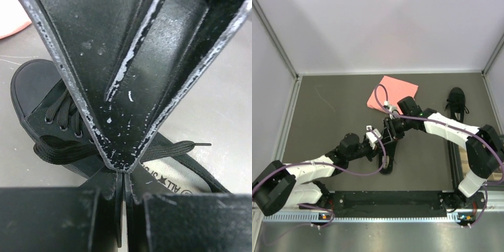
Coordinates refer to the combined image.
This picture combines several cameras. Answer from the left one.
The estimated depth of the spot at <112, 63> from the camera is sixty-eight millimetres.
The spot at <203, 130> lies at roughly two hundred forty-nine millimetres from the camera.
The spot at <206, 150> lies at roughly two hundred forty millimetres from the camera.
